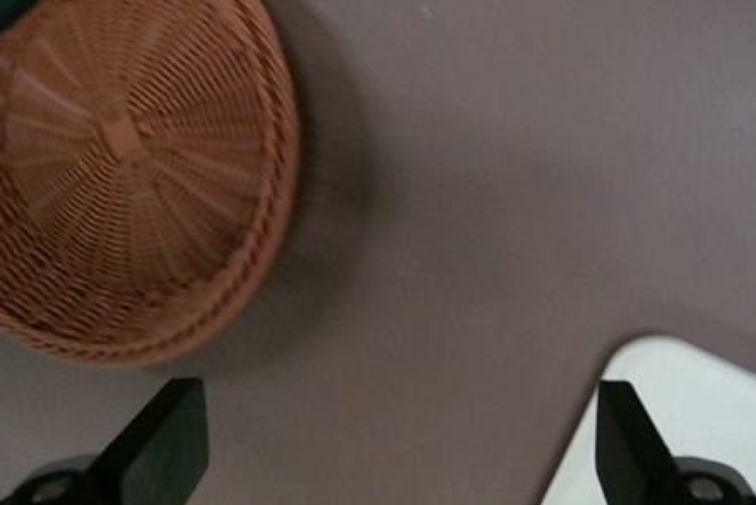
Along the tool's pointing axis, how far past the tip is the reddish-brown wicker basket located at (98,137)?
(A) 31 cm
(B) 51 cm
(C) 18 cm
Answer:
(A)
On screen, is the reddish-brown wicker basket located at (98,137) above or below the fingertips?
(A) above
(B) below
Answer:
(A)
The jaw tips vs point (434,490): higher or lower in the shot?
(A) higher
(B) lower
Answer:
(A)
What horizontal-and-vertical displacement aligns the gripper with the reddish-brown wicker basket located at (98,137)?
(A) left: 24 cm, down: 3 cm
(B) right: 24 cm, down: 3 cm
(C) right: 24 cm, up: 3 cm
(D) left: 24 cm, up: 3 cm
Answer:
(D)
